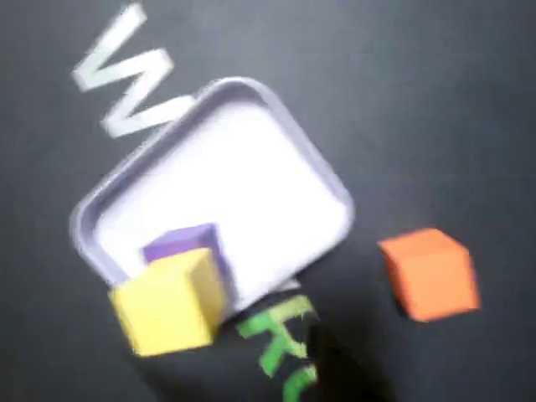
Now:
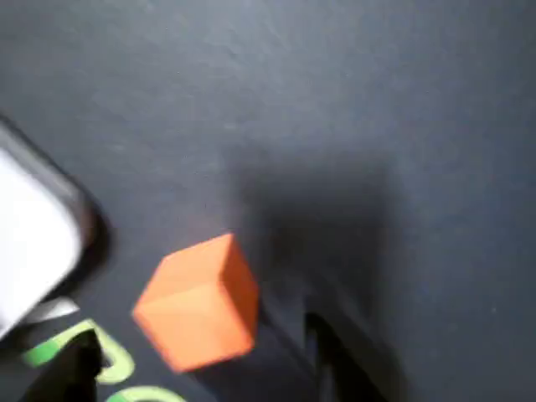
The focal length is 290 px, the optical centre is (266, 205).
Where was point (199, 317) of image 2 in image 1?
[439, 271]
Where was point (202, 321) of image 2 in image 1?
[440, 274]
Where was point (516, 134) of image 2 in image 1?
out of view
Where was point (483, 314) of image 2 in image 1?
out of view
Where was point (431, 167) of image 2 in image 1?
out of view
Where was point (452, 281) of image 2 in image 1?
out of view
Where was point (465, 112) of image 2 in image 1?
out of view
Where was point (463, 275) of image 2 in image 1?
out of view
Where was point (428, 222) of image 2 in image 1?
out of view
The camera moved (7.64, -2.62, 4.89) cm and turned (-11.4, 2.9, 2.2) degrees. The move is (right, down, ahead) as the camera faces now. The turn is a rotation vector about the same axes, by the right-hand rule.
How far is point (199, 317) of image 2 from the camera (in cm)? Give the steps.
Same point in image 1: (439, 271)
Lens distortion: small
With the camera's turn undone = (439, 271) rotated by (11.4, -2.9, -2.2) degrees = (417, 205)
Shift in x = 417 - 199 = 218 px
Pixels from centre = 417 - 266 = 151 px
Depth = (focal length * move right - pixels from centre * move ahead) / shift = (290 * 7.64 - 151 * 4.89) / 218 = (2215.6 - 738.39) / 218 = 1477.21 / 218 = 6.8 cm
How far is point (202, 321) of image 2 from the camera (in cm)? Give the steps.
Same point in image 1: (440, 274)
Lens distortion: small
With the camera's turn undone = (440, 274) rotated by (11.4, -2.9, -2.2) degrees = (418, 208)
Shift in x = 418 - 202 = 216 px
Pixels from centre = 418 - 266 = 152 px
Depth = (focal length * move right - pixels from centre * move ahead) / shift = (290 * 7.64 - 152 * 4.89) / 216 = (2215.6 - 743.28) / 216 = 1472.32 / 216 = 6.8 cm
